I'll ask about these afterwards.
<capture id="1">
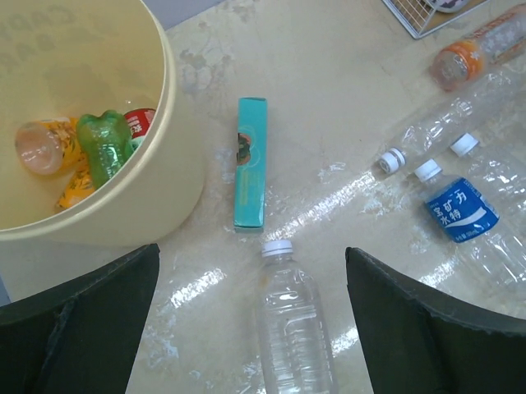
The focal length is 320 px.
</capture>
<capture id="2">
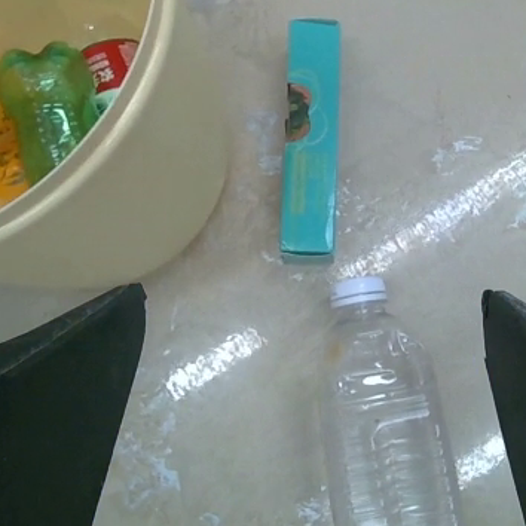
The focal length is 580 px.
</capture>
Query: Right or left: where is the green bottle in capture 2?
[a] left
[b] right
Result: a
